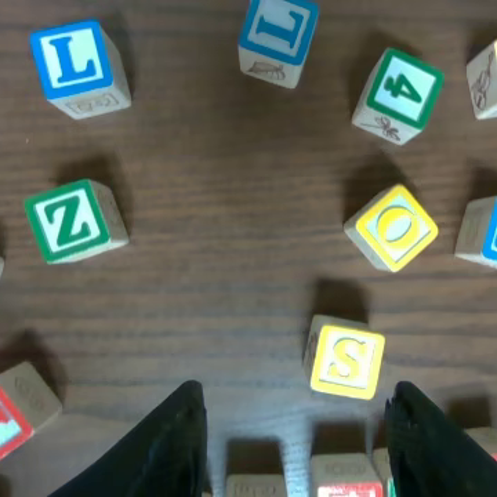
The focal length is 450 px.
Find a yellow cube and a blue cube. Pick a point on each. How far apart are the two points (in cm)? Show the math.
Yellow cube: at (392, 228), depth ≈ 20.4 cm
Blue cube: at (282, 33), depth ≈ 20.0 cm
Gap across the image ≈ 10.0 cm
Depth gap = 20.4 − 20.0 = 0.4 cm
Straight-line distance = √(gap across the image² + depth gap²) = √(10.0² + 0.4²) = 10.0 cm
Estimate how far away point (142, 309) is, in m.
0.224
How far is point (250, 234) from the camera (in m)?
0.229
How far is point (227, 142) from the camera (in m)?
0.228
